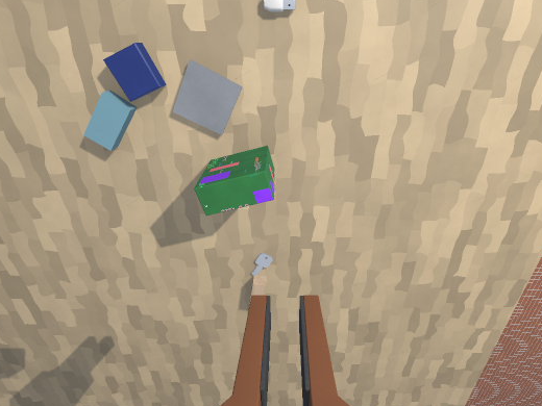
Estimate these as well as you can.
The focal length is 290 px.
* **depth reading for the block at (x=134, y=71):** 11.7 in.
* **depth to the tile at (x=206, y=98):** 12.6 in.
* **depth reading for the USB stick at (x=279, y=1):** 10.8 in.
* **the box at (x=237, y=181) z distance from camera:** 11.1 in.
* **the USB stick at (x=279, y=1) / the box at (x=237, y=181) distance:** 6.8 in.
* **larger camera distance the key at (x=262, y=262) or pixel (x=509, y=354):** Pixel (x=509, y=354).
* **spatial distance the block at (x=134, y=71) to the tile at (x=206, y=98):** 2.8 in.
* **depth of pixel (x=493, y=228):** 15.6 in.
